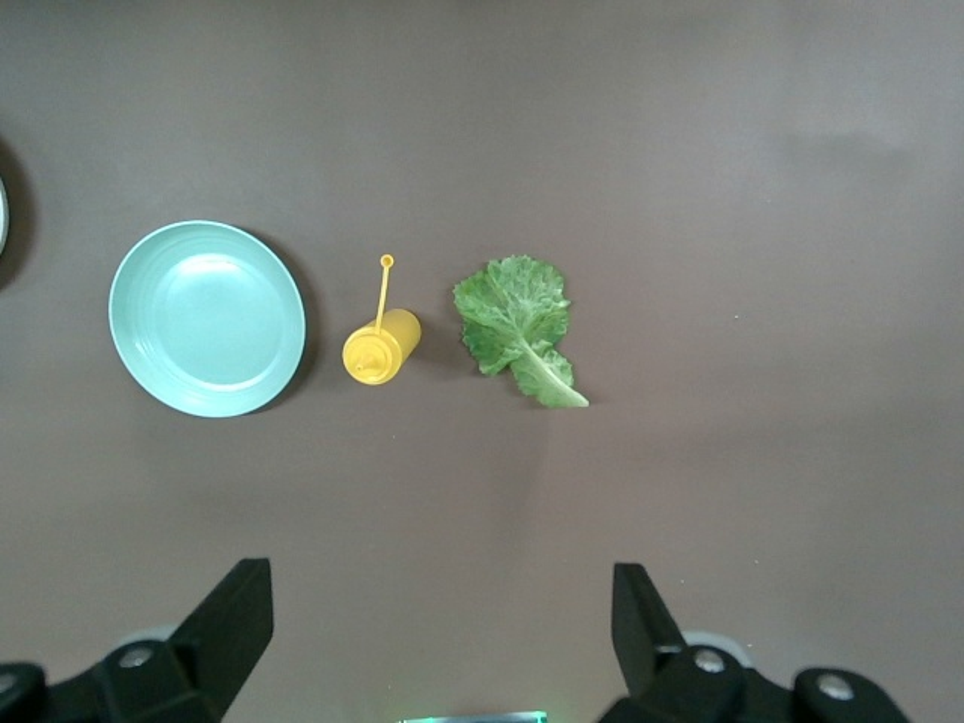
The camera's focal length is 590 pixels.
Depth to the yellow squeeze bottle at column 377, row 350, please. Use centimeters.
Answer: Its depth is about 45.9 cm.
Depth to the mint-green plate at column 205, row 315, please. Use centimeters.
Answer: Its depth is about 60.2 cm.
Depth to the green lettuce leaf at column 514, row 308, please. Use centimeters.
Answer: Its depth is about 58.6 cm.
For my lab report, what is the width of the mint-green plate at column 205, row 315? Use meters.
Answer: Roughly 0.200 m.
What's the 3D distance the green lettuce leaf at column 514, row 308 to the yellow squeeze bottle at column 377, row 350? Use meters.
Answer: approx 0.177 m
